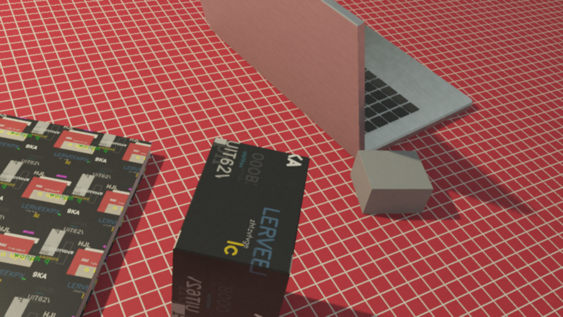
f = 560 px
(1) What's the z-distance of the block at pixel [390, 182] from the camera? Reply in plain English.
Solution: It's 55.1 centimetres away.
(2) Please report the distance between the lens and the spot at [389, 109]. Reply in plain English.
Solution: Close to 68.3 centimetres.
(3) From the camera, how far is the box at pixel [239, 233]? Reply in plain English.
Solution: That's 32.1 centimetres.
